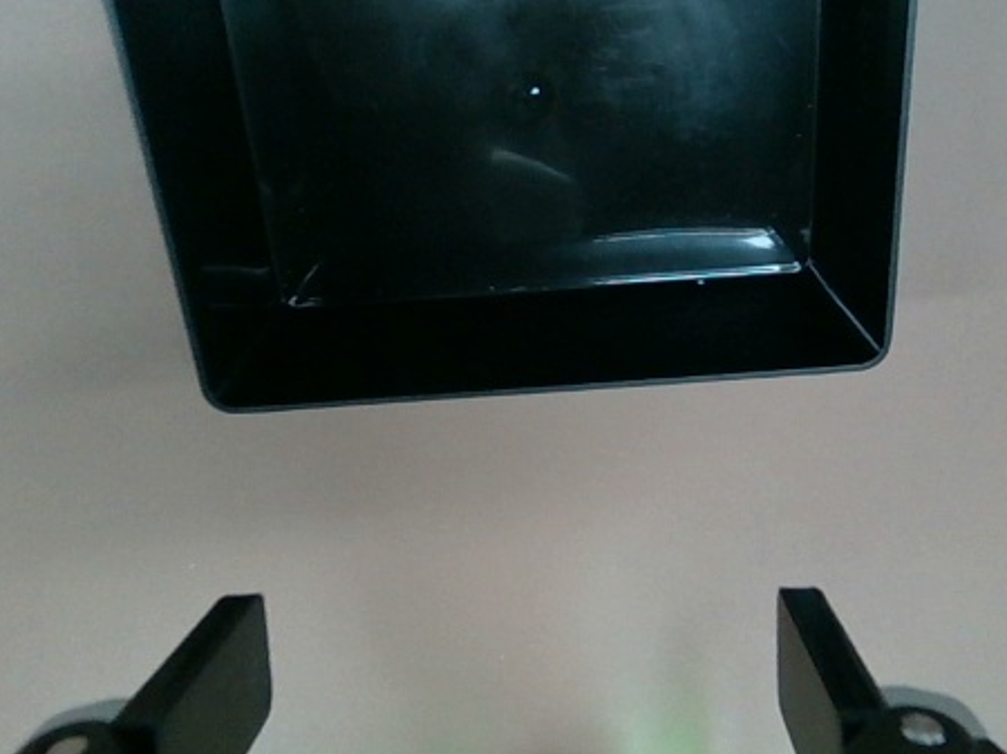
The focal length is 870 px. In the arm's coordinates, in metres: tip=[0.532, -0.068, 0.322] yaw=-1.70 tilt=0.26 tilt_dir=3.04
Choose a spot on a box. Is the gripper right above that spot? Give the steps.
Box: pixel (531, 90)
Where the gripper would land: (549, 177)
Error right in the picture ≈ -0.009 m
Error up in the picture ≈ 0.047 m
Picture right, in the arm's axes = (cos(yaw), sin(yaw)) = (cos(-1.70), sin(-1.70)) = (-0.129, -0.992)
Picture up, in the arm's axes = (-sin(yaw), cos(yaw)) = (0.992, -0.129)
Move = error right × picture right + error up × picture up = -0.009 × (-0.129, -0.992) + 0.047 × (0.992, -0.129) = (0.048, 0.003) m
Goal = tip + move = (0.532, -0.068) + (0.048, 0.003) = (0.580, -0.065) m
Length of the move = √(0.048² + 0.003²) = 0.048 m
Lined up (within 0.02 m)? 0.048 ≥ 0.02, so no
